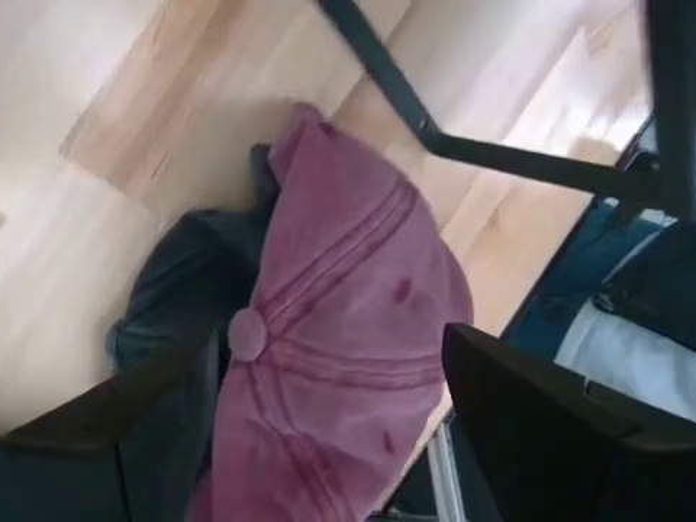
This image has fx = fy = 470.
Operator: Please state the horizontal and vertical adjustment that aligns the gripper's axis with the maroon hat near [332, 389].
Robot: 0.3 cm to the right, 3.7 cm down
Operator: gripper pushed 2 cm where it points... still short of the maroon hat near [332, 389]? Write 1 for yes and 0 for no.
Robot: 1
